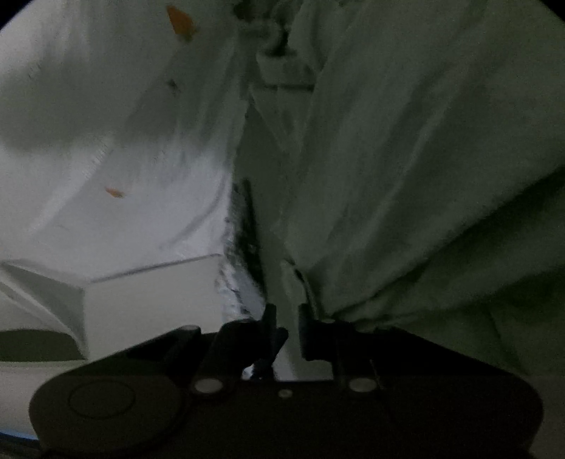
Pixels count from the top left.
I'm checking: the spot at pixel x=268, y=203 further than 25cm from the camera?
yes
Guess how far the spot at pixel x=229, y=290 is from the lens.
27.1in
